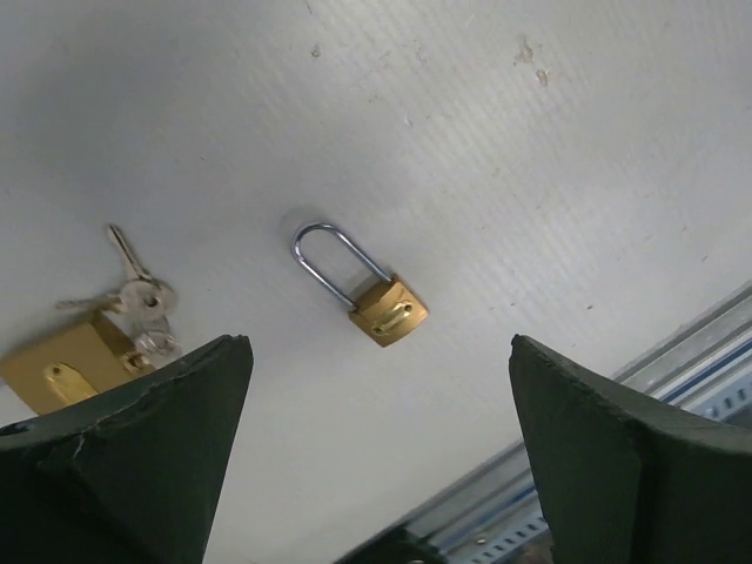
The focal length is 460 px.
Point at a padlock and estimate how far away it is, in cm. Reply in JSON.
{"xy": [388, 310], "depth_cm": 21.5}
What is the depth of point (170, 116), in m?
0.164
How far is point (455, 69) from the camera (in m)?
0.177
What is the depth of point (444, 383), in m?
0.262
